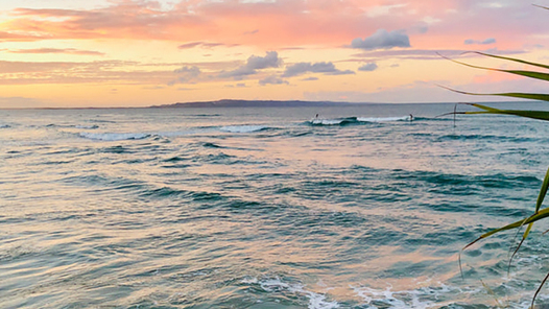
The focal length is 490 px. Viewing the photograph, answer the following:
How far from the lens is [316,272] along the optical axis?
895cm

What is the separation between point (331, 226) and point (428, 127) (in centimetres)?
4639

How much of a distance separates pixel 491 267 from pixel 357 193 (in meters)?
7.65

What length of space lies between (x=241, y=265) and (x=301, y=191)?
842cm

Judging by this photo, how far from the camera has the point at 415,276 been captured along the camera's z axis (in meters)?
9.00

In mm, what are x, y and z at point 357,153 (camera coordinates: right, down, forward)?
(4959, -3, 30395)

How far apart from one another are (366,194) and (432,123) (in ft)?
173

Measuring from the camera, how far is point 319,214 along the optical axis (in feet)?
45.3

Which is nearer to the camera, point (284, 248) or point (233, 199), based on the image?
point (284, 248)

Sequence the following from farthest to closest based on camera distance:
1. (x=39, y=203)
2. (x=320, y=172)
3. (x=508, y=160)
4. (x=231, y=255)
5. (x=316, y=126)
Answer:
(x=316, y=126)
(x=508, y=160)
(x=320, y=172)
(x=39, y=203)
(x=231, y=255)

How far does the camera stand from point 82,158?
2903 cm

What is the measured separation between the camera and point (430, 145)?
35.6 metres

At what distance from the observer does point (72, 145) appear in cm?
3821

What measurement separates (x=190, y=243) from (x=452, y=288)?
538 cm

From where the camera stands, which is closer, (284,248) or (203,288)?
(203,288)

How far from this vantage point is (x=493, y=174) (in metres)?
21.4

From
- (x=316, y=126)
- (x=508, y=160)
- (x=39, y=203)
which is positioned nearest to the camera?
(x=39, y=203)

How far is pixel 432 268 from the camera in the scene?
9439 mm

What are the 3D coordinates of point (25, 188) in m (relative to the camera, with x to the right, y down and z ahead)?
(-9.31, 1.25, 17.34)

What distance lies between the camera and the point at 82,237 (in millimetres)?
10822

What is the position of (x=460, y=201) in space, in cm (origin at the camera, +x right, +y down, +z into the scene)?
(581, 152, 1603)

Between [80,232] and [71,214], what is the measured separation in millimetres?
2229

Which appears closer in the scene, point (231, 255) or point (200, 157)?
point (231, 255)
